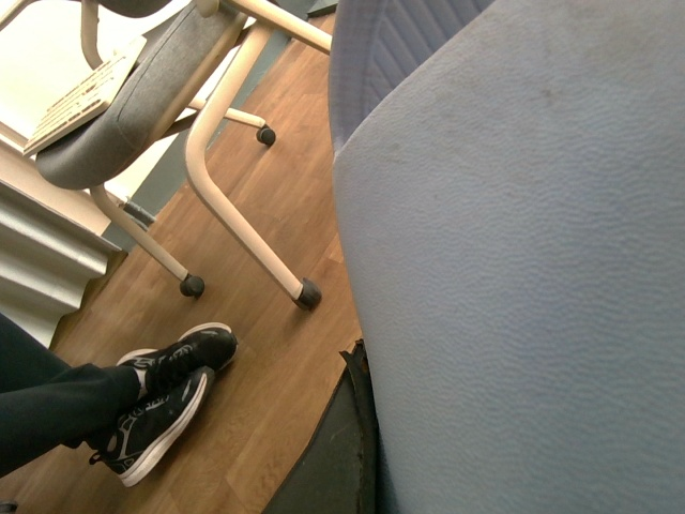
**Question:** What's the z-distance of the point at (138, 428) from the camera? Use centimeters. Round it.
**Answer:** It's roughly 75 cm from the lens.

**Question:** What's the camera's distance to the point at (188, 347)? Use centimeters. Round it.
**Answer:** That's 80 cm.

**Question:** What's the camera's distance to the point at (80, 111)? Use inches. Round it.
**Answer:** It's roughly 25 in from the lens.

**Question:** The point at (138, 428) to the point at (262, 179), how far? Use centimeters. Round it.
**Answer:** My estimate is 69 cm.

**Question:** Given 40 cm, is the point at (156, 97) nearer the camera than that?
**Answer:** No

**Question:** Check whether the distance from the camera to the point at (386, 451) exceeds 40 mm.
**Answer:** Yes

